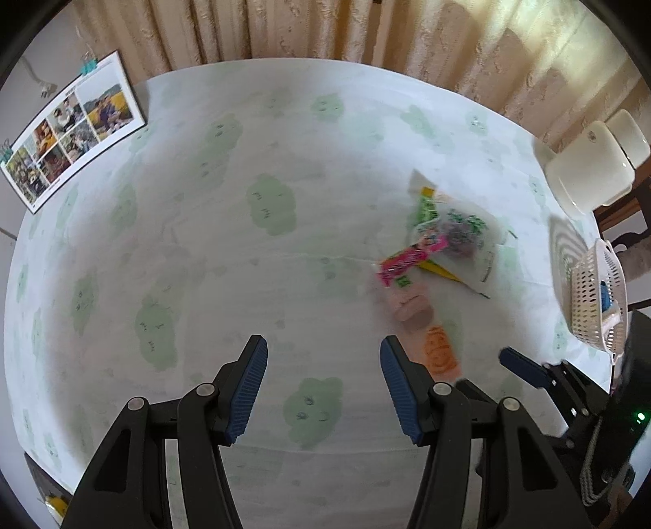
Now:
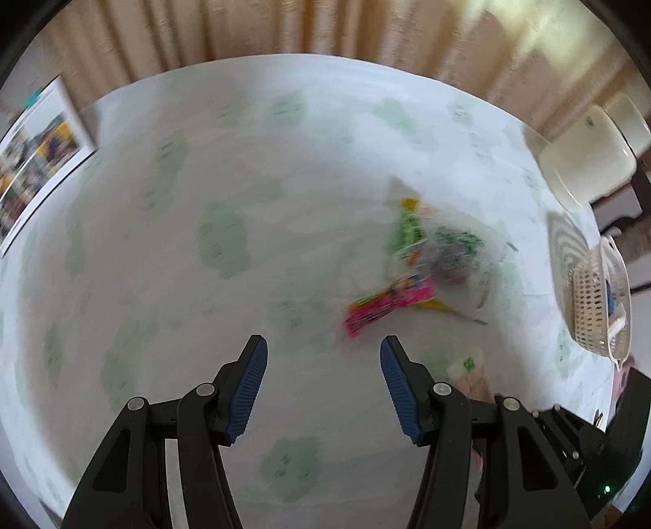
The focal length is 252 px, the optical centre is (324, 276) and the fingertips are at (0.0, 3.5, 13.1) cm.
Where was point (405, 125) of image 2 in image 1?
[427, 130]
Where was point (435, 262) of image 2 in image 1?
[447, 236]
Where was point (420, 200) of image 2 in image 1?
[436, 190]
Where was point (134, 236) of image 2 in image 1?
[187, 198]
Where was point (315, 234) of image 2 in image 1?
[349, 208]
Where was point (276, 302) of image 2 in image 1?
[315, 258]
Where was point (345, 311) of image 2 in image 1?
[371, 271]
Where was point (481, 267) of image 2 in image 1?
[485, 246]
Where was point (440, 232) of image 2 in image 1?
[451, 213]
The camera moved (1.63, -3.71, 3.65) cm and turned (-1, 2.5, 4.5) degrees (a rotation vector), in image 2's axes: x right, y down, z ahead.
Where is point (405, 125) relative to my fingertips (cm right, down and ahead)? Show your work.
Match in image 1: (427, 130)
Lens distortion: too large to triangulate
Depth by eye ~ 24.1 cm
Right of the camera ~ 9.3 cm
Down from the camera ~ -17.3 cm
From the fingertips = (right, down, depth) - fingertips = (9.3, -17.3, 24.1) - (0.0, 3.5, 13.1) = (9.3, -20.8, 11.0) cm
Between the fingers? no
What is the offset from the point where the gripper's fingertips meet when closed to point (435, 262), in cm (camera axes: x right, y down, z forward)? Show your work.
Match in image 1: (447, 236)
Lens distortion: too large to triangulate
Depth by eye ~ 17.2 cm
Right of the camera ~ 8.2 cm
Down from the camera ~ -1.0 cm
From the fingertips = (right, down, depth) - fingertips = (8.2, -1.0, 17.2) - (0.0, 3.5, 13.1) = (8.2, -4.5, 4.1) cm
Between the fingers? no
